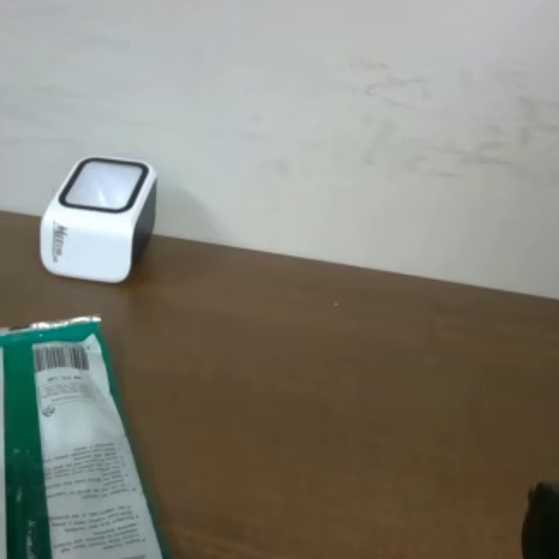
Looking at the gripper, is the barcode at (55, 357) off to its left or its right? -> Left, judging by the image.
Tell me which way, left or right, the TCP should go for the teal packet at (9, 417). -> Left, judging by the image.
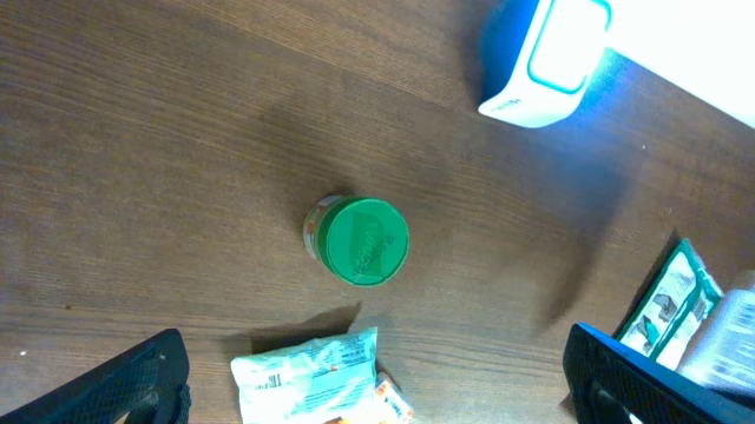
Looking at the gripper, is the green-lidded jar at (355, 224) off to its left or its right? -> Left, judging by the image.
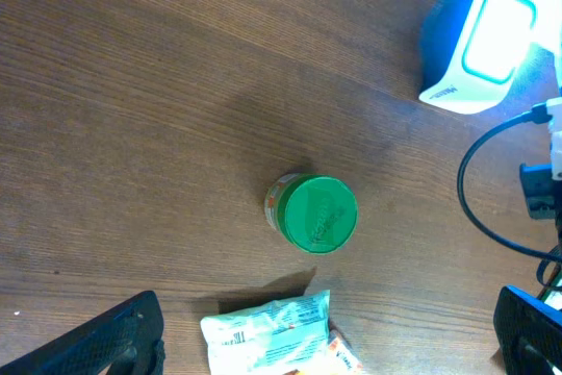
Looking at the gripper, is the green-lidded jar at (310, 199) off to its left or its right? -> Left, judging by the image.
